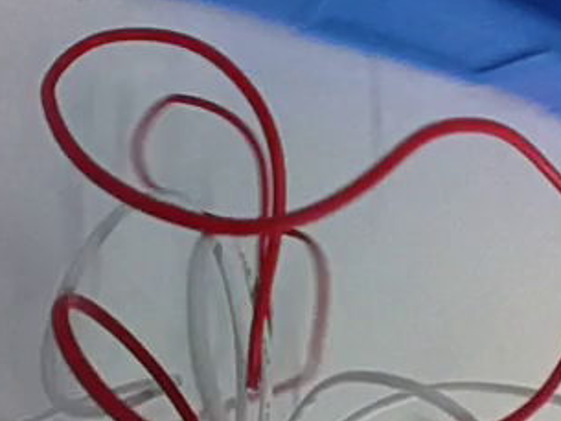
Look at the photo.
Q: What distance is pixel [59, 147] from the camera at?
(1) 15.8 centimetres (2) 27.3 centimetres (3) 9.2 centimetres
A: 1
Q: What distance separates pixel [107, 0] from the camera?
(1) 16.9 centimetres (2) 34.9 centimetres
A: 1
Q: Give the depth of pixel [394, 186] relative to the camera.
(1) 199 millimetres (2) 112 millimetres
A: 1
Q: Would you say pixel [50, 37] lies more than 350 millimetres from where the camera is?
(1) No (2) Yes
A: 1
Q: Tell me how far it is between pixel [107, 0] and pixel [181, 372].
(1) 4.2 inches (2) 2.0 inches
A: 1
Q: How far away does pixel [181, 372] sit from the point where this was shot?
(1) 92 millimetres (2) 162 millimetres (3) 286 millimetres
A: 2
